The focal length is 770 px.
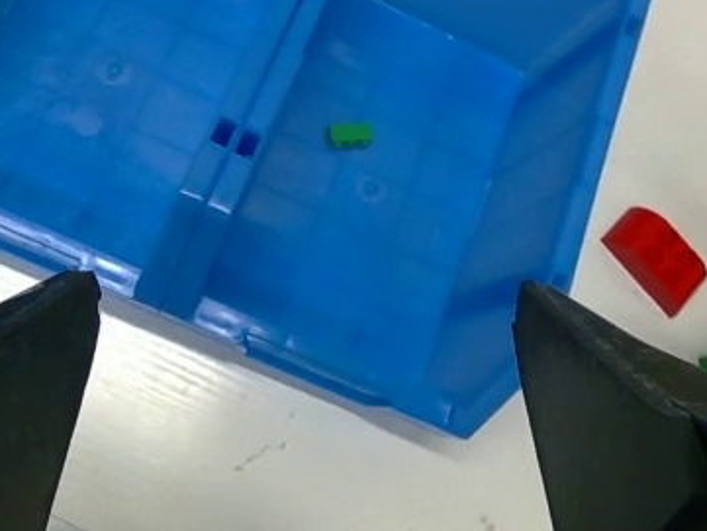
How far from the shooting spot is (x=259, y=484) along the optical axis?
0.387 meters

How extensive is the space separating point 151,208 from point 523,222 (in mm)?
187

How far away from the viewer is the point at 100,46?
15.70 inches

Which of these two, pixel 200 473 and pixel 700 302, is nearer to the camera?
pixel 200 473

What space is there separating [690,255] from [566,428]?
0.373 meters

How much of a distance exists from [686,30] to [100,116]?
1.255 ft

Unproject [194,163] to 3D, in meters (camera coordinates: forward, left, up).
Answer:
(0.290, 0.061, 0.039)

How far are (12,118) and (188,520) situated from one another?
217 mm

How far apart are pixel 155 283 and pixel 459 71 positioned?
23.1 centimetres

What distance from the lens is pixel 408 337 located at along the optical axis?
417 millimetres

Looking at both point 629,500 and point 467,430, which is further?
point 467,430

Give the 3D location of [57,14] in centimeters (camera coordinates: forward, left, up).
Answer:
(39.5, 15.8, 13.3)

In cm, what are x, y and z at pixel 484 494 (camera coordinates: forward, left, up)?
(41.6, -6.9, -12.0)

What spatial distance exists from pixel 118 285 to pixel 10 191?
0.307ft

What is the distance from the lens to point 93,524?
0.364 meters

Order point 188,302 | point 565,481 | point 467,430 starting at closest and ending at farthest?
point 565,481, point 188,302, point 467,430

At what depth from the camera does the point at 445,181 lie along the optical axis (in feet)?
1.440

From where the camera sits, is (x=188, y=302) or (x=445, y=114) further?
(x=445, y=114)

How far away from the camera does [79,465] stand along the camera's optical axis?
36.6 centimetres

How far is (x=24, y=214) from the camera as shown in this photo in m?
0.374

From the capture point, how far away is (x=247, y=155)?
0.976ft

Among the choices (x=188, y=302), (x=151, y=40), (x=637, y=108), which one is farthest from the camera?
(x=637, y=108)

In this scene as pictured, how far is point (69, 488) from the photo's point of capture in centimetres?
36.3
